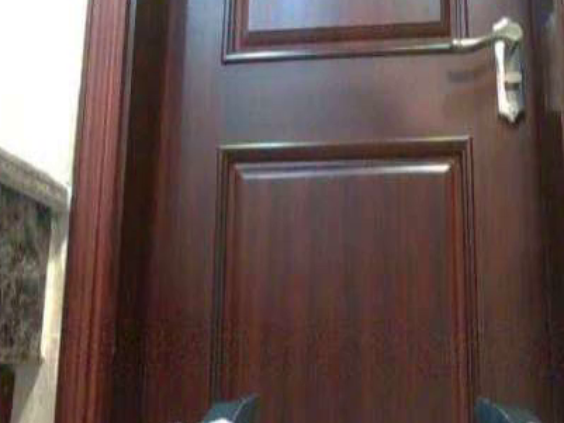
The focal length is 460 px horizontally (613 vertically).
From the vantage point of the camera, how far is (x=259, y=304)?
2.515 ft

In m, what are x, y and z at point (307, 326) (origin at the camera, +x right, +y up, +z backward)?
(0.042, -0.141, -0.741)

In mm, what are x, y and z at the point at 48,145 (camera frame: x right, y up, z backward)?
(-348, 72, -756)

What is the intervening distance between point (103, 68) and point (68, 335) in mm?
317

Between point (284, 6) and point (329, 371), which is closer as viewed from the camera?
point (329, 371)

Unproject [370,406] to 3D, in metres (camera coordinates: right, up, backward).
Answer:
(0.138, -0.229, -0.693)

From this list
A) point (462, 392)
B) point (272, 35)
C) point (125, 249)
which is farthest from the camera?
point (272, 35)

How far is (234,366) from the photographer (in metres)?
0.755

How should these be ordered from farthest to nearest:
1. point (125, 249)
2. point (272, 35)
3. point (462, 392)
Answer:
point (272, 35)
point (125, 249)
point (462, 392)

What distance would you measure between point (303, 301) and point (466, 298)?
0.858 ft

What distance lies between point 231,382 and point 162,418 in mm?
118

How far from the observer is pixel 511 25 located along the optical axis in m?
0.734

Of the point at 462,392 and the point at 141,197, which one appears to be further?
the point at 141,197

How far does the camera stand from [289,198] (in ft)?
2.601

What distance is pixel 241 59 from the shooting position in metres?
0.873

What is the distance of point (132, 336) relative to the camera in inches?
30.01

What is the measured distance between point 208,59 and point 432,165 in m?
0.432

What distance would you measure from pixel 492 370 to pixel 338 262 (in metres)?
0.274

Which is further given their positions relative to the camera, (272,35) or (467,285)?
(272,35)

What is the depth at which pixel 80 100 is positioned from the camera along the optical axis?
0.785 meters

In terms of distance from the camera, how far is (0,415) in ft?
2.278

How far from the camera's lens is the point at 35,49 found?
2.657 feet

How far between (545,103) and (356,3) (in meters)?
0.353
